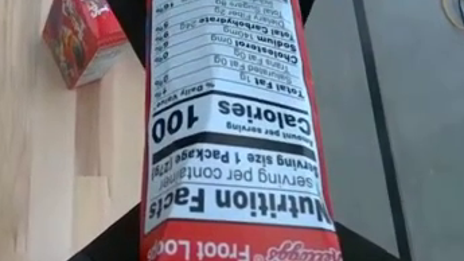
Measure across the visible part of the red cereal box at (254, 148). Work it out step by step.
Real size ~ 3.2 cm
Edge pixels: (145, 153), (320, 145)
Apparent size = sqrt((320 - 145)**2 + (153 - 145)**2) = 175 px
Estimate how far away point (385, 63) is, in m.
2.063
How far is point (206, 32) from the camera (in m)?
0.090
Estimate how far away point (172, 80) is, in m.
0.086
